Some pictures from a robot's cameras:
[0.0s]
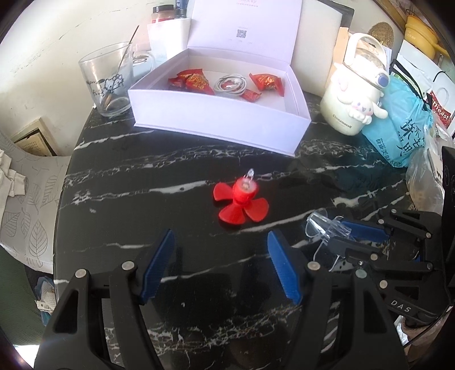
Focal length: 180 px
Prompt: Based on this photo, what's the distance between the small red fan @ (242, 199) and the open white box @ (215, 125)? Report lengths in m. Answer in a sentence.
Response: In the real scene, the small red fan @ (242, 199) and the open white box @ (215, 125) are separated by 0.098 metres, point to point.

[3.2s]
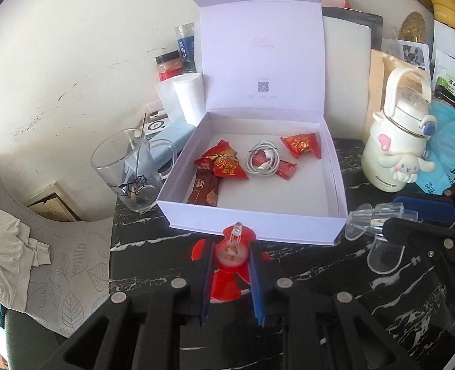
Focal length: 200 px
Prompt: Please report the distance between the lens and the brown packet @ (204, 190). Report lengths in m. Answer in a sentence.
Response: The camera is separated from the brown packet @ (204, 190) by 0.284 metres.

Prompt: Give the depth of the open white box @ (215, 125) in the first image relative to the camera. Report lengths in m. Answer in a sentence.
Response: The depth of the open white box @ (215, 125) in the first image is 0.196 metres.

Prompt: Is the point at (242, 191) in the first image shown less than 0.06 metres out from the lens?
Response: No

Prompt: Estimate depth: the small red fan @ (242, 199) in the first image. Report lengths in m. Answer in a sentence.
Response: The small red fan @ (242, 199) in the first image has a depth from the camera of 0.147 metres.

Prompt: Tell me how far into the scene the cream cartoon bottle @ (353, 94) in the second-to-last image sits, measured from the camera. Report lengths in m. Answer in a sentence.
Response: The depth of the cream cartoon bottle @ (353, 94) in the second-to-last image is 0.182 metres.

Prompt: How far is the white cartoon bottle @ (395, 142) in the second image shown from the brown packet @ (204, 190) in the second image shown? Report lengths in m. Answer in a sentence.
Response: The real-world distance between the white cartoon bottle @ (395, 142) in the second image shown and the brown packet @ (204, 190) in the second image shown is approximately 0.280 metres.

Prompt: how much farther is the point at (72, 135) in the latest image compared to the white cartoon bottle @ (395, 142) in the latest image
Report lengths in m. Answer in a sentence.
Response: Subtracting the depth of the white cartoon bottle @ (395, 142) in the latest image from that of the point at (72, 135) in the latest image gives 0.295 metres.

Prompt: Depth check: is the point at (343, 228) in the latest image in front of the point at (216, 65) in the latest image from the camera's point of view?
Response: Yes

